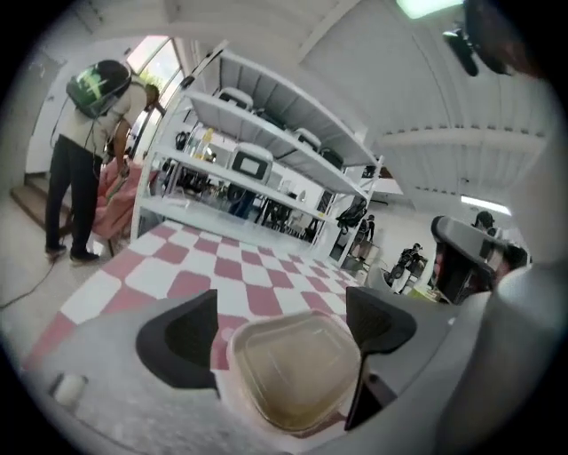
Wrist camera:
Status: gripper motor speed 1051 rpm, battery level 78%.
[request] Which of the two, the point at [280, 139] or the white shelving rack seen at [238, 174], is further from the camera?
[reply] point at [280, 139]
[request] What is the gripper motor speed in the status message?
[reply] The gripper motor speed is 1051 rpm.
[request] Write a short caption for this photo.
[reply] A gripper reaches toward a beige container on a checkered tabletop in a busy workshop.
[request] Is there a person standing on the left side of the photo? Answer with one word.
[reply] Yes
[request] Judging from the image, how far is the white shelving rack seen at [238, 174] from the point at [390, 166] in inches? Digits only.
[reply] 142.3
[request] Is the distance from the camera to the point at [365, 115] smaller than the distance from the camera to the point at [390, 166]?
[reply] yes
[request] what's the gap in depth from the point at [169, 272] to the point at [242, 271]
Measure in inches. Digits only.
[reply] 5.3
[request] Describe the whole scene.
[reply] A fisheye view shows two black gripper fingers around a shallow beige container on a red-and-white checkered surface. Behind it stands a white shelving rack holding various items, and a person in dark trousers with a pack on their back stands on the left. More people and equipment can be seen in the background under a white ceiling.
